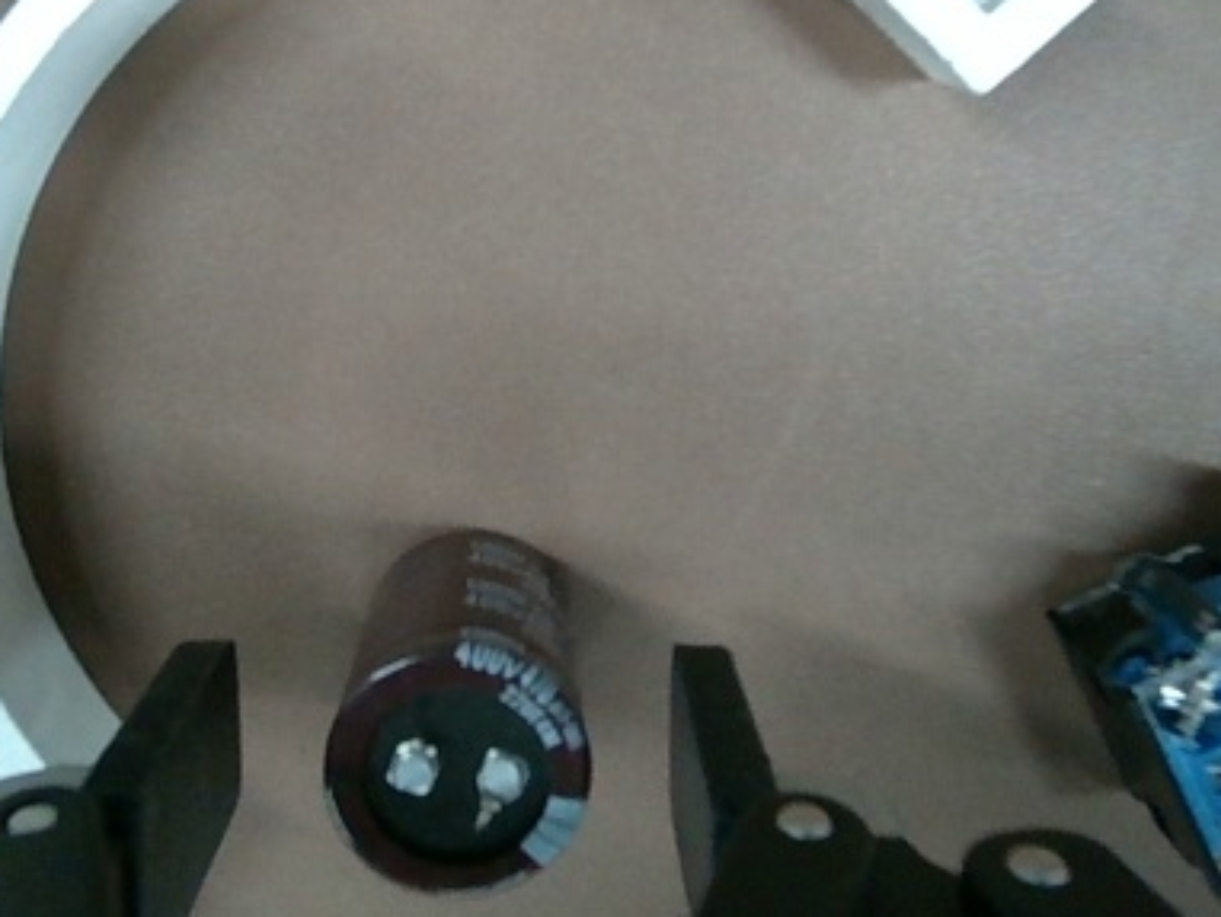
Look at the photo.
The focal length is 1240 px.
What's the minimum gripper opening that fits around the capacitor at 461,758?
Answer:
roughly 2.8 cm
